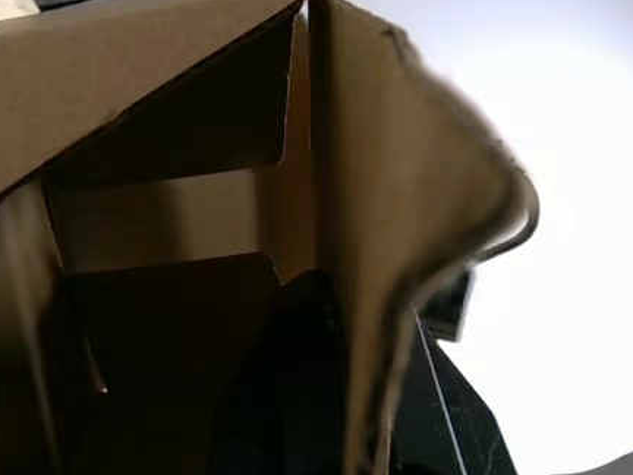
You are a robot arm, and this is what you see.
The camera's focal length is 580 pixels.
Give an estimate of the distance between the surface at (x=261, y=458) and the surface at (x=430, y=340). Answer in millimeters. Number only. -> 27
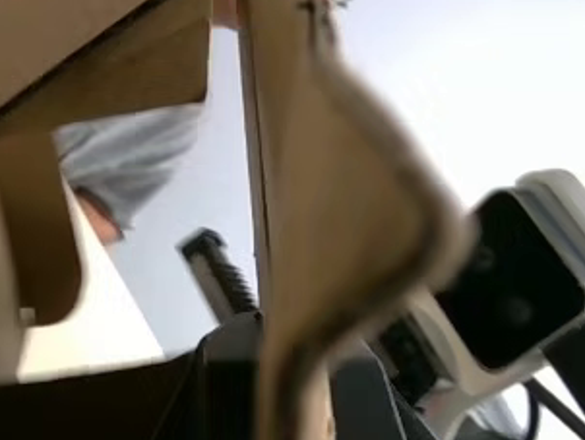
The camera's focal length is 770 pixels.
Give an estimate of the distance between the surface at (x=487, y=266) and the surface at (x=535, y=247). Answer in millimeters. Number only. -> 13
